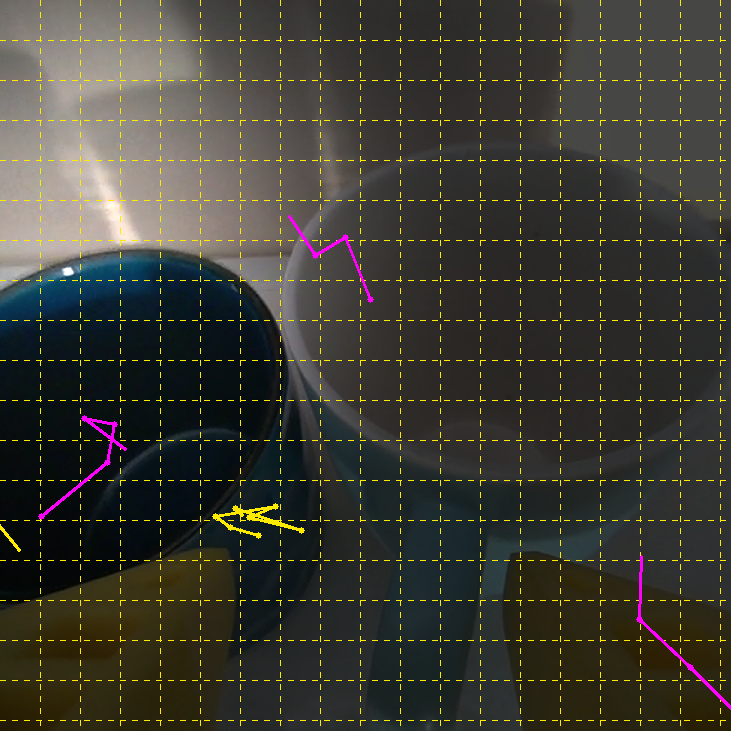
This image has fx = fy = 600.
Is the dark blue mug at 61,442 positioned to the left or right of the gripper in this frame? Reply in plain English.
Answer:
Measured against the claw, the dark blue mug at 61,442 lies left.
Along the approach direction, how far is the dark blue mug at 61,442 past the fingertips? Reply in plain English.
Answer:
Looking down the gripper's axis, the fingertips are behind the dark blue mug at 61,442 by 7.5 centimeters.
